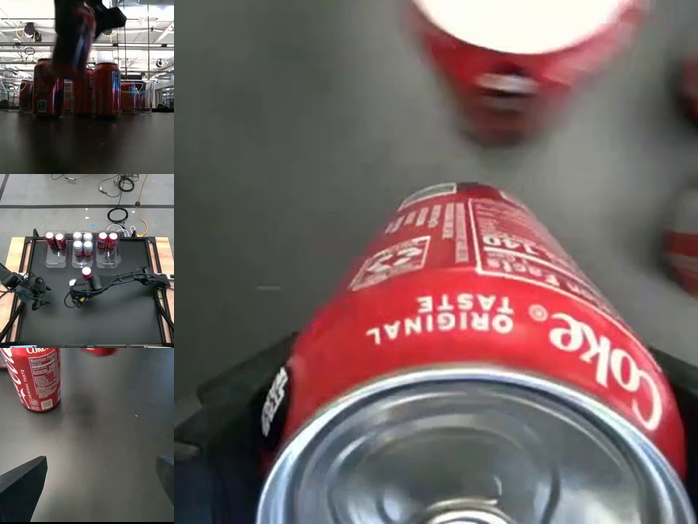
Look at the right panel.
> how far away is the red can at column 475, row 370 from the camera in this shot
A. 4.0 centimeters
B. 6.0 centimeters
B
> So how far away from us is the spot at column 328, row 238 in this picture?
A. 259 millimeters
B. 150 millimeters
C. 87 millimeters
A
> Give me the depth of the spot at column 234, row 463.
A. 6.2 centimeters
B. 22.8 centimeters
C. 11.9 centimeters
A
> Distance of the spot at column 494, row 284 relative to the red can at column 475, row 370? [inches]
0.6 inches
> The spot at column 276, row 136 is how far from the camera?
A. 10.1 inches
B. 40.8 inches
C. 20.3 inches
A
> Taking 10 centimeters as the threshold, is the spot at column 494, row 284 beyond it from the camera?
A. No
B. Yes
A
